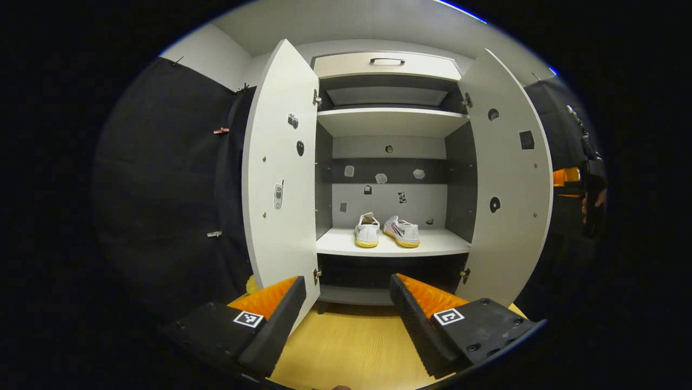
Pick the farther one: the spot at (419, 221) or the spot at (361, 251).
The spot at (419, 221)

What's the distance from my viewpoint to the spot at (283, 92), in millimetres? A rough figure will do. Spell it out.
Two hundred seventy-nine millimetres

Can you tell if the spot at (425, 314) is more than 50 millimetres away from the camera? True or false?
True

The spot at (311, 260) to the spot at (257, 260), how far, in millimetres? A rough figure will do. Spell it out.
Two hundred thirty-five millimetres

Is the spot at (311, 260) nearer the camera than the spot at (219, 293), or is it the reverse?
The spot at (311, 260)

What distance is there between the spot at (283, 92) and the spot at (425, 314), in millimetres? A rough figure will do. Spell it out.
Four hundred twenty-four millimetres

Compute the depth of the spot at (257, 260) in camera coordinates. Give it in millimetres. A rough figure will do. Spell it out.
Two hundred thirty-six millimetres

